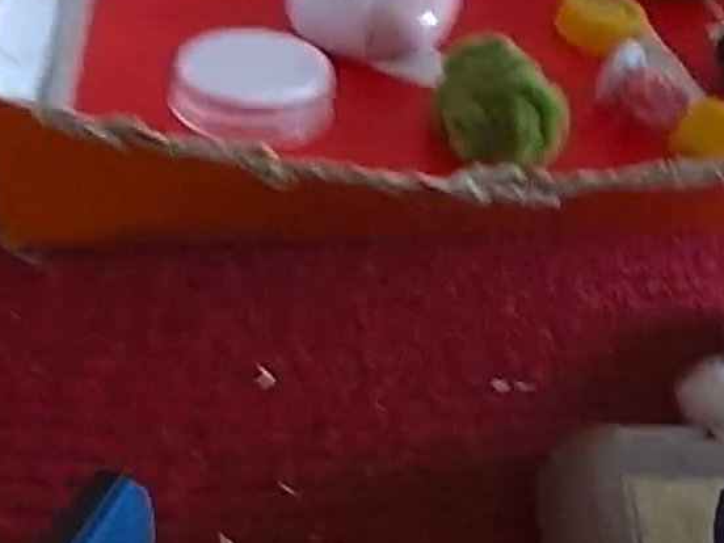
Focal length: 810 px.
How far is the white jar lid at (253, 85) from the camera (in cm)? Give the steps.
Actual size: about 3.8 cm
Opposite edges: (174, 76), (333, 95)
Size in the image = sqrt((333 - 174)^2 + (95 - 76)^2) = 160 px
Distance = focal length * actual size / size in the image = 810 * 3.8 / 160 = 19.2 cm
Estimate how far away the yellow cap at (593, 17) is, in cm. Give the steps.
Actual size: about 2.7 cm
Opposite edges: (559, 0), (634, 37)
Size in the image = sqrt((634 - 559)^2 + (37 - 0)^2) = 84 px
Distance = focal length * actual size / size in the image = 810 * 2.7 / 84 = 26.0 cm
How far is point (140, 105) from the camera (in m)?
0.190
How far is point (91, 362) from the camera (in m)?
0.149
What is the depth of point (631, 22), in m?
0.250
